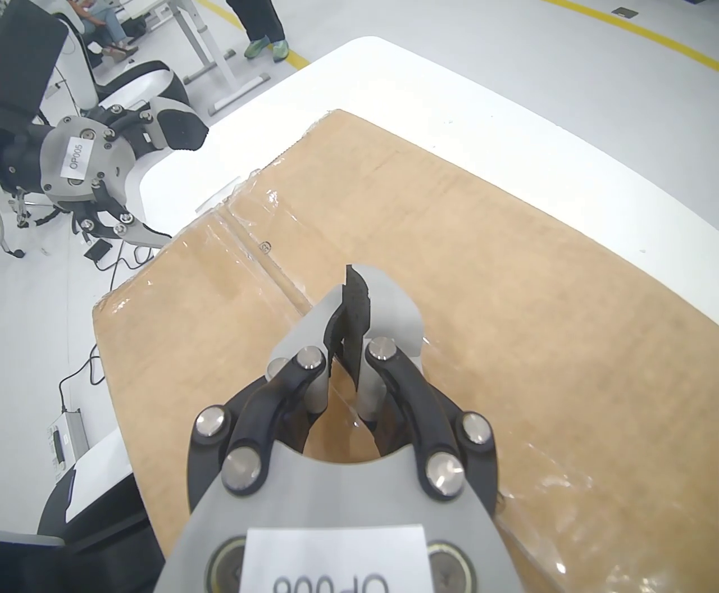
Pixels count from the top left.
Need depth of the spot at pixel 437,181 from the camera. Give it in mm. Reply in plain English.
Along the camera's viewing axis, the spot at pixel 437,181 is 147mm out.
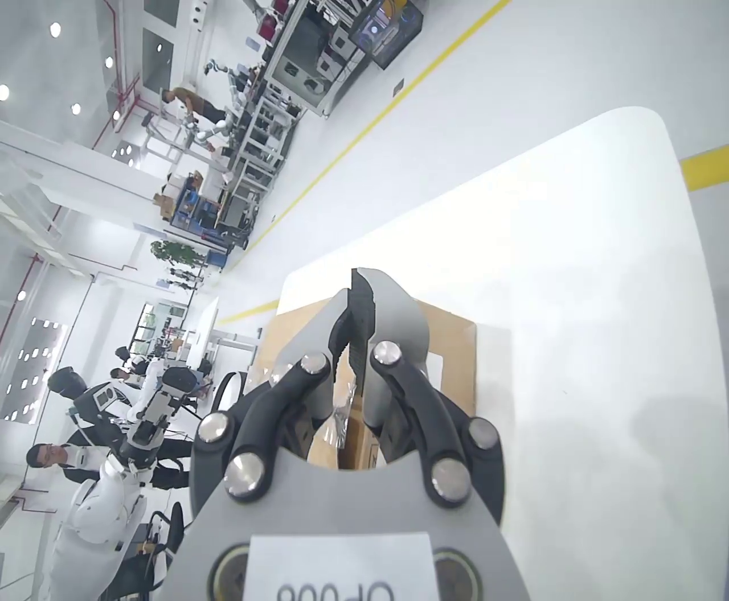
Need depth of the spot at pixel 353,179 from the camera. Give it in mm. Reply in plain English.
Along the camera's viewing axis, the spot at pixel 353,179 is 2337mm out.
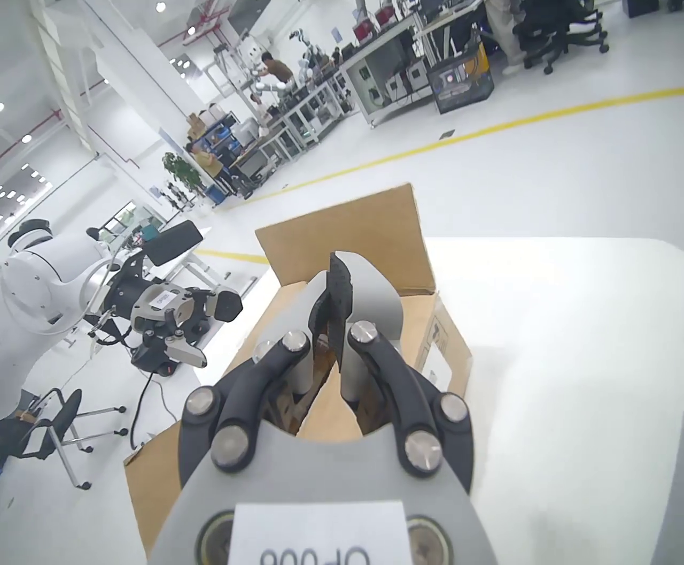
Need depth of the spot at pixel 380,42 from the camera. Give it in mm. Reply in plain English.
Along the camera's viewing axis, the spot at pixel 380,42 is 2773mm out.
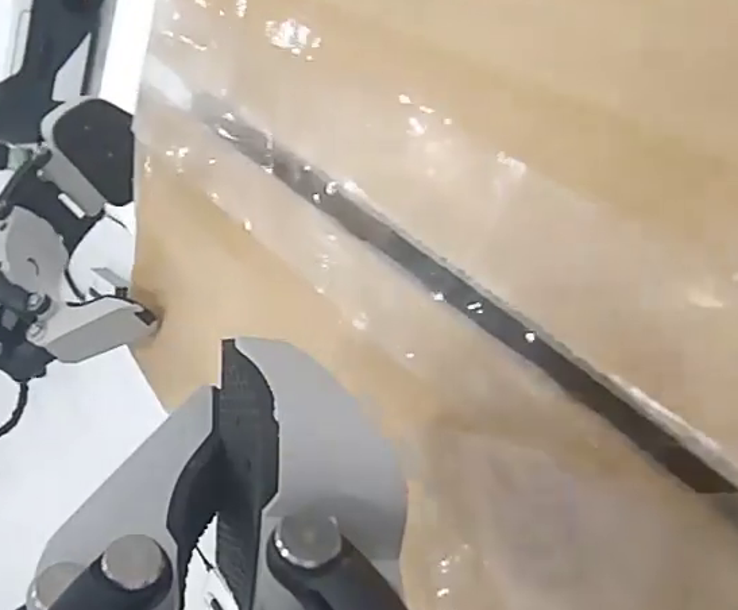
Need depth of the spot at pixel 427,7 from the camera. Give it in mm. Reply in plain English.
Along the camera's viewing axis, the spot at pixel 427,7 is 148mm out.
